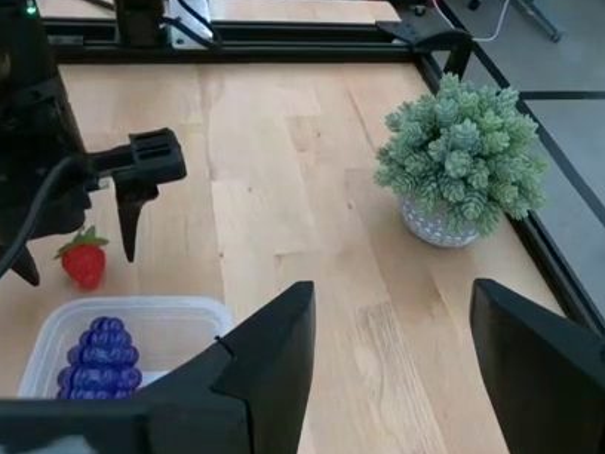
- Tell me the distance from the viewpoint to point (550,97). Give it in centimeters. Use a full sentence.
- Looking through the camera, point (550,97) is about 218.8 centimeters away.
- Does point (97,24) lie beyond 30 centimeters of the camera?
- Yep.
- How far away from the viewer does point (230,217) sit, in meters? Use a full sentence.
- Point (230,217) lies at roughly 0.458 meters from the camera.
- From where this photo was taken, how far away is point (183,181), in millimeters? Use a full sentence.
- Looking through the camera, point (183,181) is about 482 millimeters away.
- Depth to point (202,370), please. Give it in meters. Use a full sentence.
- Point (202,370) has a depth from the camera of 0.067 meters.
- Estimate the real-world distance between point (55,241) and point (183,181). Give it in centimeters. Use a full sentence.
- As the crow flies, point (55,241) to point (183,181) is 12.2 centimeters.
